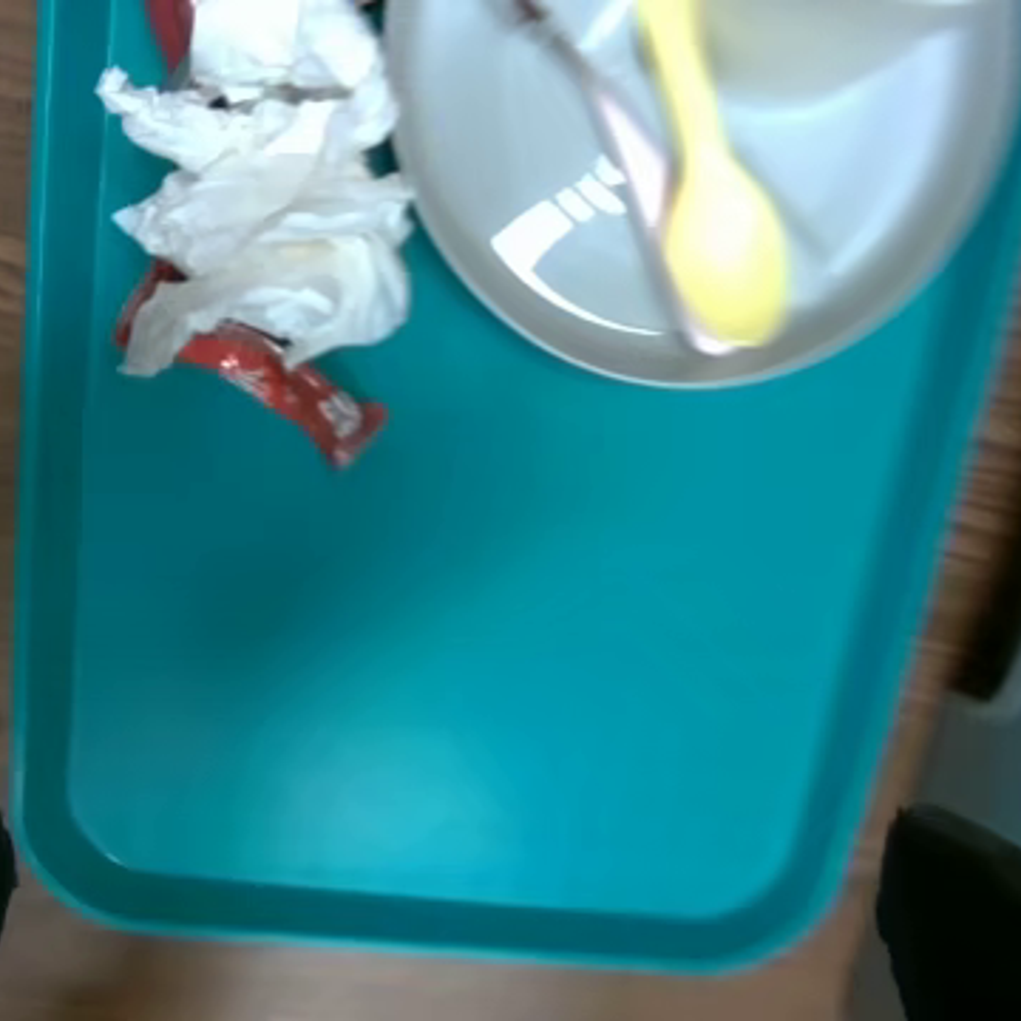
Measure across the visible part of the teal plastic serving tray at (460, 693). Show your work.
Real size ≈ 30.4 cm
Edges: (24, 458), (956, 487)
Size in pixels = √((956 − 24)² + (487 − 458)²) = 932 px
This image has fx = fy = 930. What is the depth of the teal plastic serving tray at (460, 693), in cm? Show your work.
Distance from the camera = focal length × real size / size in pixels = 930 × 30.4 / 932 = 30.3 cm
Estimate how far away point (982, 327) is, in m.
0.298
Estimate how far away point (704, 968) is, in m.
0.350
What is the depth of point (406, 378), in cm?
30.0
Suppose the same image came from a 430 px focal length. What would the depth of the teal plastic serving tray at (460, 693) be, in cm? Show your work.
Distance from the camera = focal length × real size / size in pixels = 430 × 30.4 / 932 = 14.0 cm
